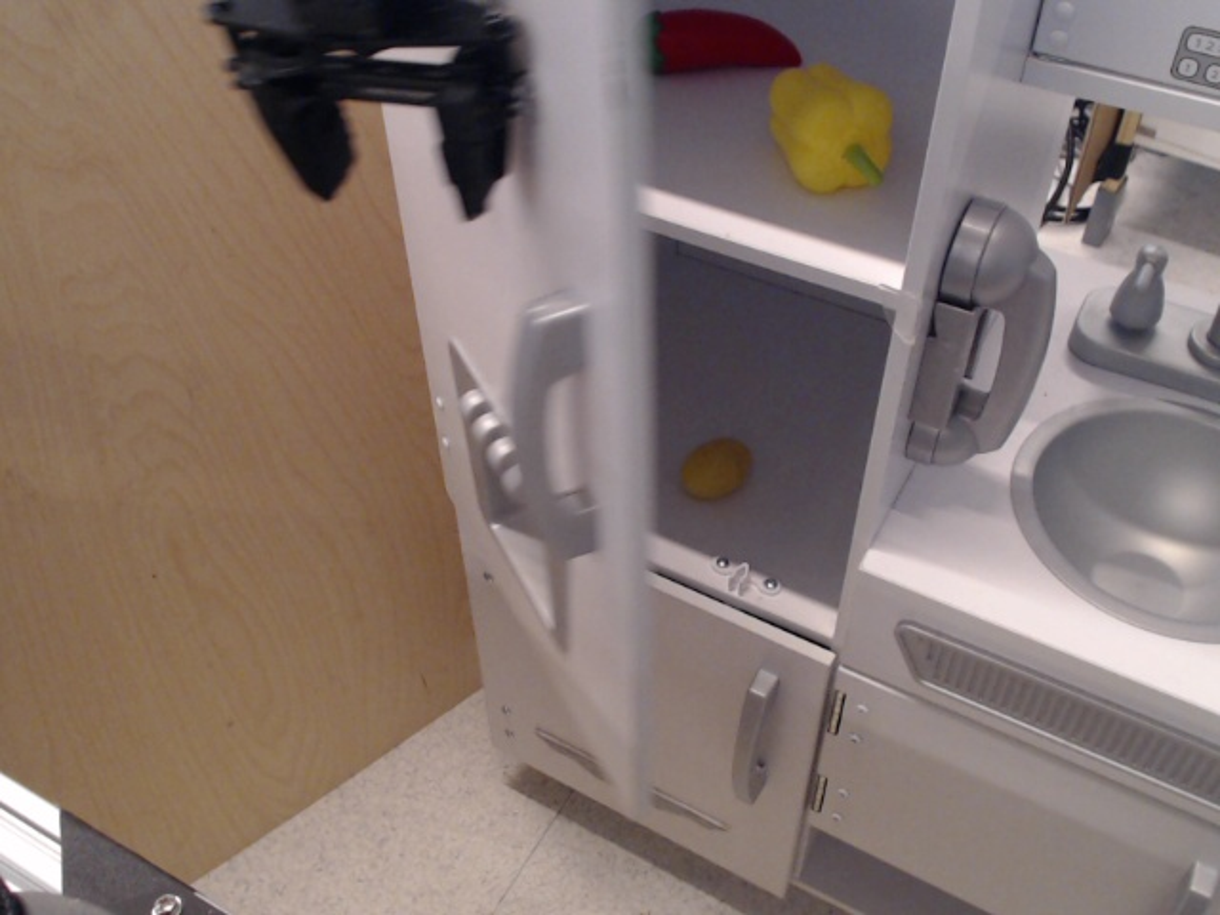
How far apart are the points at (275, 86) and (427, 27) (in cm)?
5.6
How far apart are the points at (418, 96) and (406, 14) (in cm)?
2.5
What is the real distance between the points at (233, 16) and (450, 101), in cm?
7.4
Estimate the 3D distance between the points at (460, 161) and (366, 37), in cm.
4.6
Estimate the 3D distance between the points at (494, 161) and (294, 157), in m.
0.07
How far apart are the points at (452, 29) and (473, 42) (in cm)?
1.0
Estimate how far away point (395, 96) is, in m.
0.36
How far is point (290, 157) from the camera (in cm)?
38.8
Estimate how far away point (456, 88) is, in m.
0.35
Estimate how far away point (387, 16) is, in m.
0.34
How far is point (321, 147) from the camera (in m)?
0.39
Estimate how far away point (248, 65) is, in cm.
36.4
